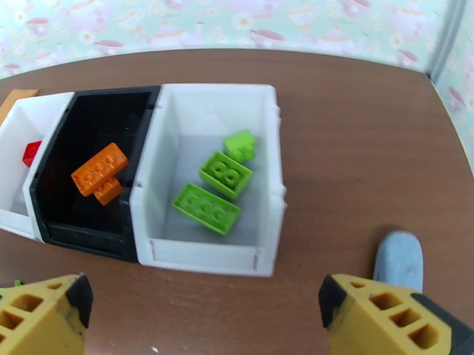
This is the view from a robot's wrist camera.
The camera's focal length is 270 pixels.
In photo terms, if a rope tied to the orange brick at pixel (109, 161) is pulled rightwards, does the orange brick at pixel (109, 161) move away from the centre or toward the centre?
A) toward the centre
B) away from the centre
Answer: A)
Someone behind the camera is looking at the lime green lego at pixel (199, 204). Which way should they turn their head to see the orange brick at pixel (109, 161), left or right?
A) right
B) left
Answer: B)
